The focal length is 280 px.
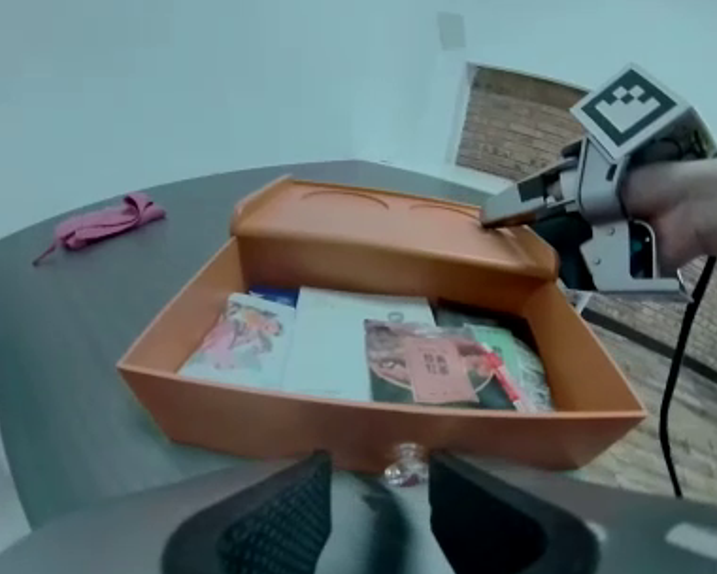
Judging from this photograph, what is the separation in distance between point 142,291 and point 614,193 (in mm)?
379

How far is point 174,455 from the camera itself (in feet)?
0.39

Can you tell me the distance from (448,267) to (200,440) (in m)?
0.19

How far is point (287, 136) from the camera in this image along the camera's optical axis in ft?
2.68

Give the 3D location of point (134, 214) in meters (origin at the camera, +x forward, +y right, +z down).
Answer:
(0.349, -0.315, -0.108)

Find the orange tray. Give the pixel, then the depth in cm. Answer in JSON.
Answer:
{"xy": [350, 420], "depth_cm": 10.0}

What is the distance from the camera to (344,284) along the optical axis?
0.21 meters

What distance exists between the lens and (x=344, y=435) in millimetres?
103

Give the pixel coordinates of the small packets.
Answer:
(389, 352)

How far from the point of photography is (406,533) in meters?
0.10

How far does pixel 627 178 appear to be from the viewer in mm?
136

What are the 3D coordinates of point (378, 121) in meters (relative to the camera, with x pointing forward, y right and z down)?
(1.148, 0.078, -0.707)

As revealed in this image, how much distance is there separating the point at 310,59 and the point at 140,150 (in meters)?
0.55

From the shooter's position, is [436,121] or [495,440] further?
[436,121]

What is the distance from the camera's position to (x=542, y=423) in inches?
3.79

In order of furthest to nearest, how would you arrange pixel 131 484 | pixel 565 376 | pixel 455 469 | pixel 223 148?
pixel 223 148, pixel 565 376, pixel 131 484, pixel 455 469

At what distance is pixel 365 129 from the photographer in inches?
43.35

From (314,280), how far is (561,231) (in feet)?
0.71

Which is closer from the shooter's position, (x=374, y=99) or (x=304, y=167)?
(x=304, y=167)
